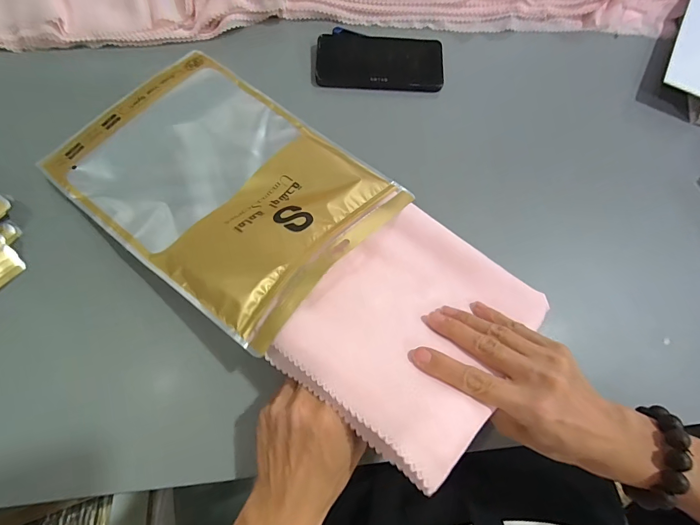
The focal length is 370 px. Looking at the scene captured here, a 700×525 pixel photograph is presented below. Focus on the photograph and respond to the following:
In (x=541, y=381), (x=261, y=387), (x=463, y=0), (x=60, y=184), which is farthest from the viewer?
(x=463, y=0)

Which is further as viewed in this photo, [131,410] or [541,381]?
[131,410]

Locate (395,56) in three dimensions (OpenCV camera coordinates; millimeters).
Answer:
(59, -268, 479)

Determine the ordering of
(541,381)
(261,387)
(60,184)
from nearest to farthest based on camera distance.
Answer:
1. (541,381)
2. (261,387)
3. (60,184)

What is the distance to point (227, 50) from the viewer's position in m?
0.50

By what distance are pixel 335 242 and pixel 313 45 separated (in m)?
0.31

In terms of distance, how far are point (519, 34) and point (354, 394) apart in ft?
1.76

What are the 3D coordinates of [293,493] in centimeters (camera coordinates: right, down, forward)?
(-4.1, 16.9, 27.0)

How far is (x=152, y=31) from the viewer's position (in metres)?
0.48

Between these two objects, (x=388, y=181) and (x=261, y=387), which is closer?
(x=261, y=387)

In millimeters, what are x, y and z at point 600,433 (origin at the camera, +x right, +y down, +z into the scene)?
(185, 127, 273)

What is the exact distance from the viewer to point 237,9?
48.2 centimetres

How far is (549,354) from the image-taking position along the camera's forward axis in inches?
11.19

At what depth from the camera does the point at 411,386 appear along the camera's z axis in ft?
0.90

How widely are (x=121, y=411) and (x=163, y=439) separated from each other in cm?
5.1

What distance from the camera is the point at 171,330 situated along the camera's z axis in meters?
0.37

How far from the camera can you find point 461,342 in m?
0.30

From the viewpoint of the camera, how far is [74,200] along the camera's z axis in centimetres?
40.3

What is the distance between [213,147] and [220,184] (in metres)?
0.05

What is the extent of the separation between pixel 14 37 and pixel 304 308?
20.62 inches

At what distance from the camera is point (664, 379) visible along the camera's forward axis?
23.07 inches

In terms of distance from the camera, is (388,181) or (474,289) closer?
(474,289)

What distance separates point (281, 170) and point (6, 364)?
326 millimetres
